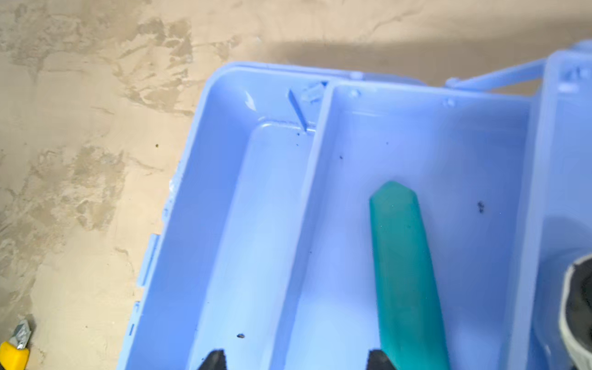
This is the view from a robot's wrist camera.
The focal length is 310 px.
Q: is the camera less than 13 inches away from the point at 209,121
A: yep
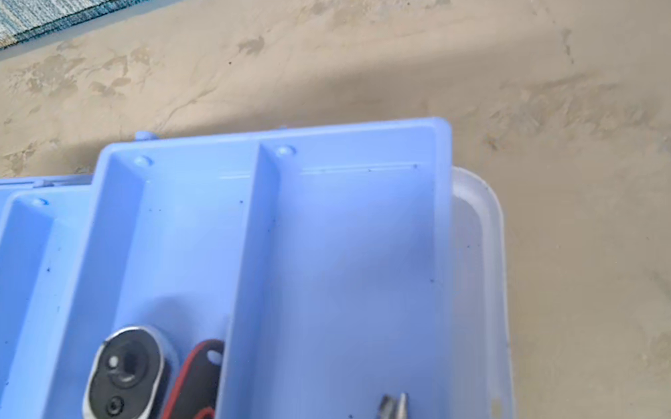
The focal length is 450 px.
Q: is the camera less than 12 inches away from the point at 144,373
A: yep
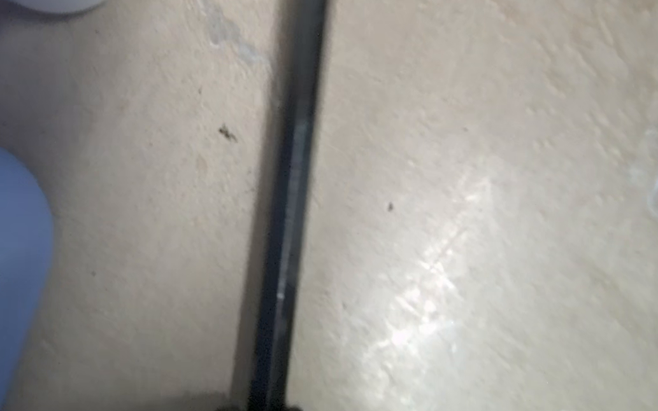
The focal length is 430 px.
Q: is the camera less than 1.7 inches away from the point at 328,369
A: nope
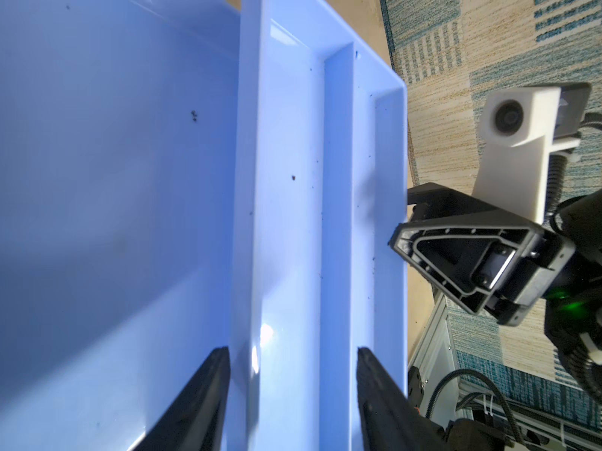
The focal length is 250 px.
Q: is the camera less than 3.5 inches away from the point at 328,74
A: nope
